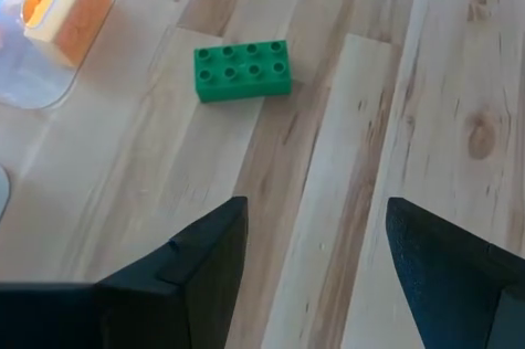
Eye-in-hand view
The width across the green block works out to 0.04 m.
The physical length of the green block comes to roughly 0.06 m.
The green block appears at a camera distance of 0.24 m.
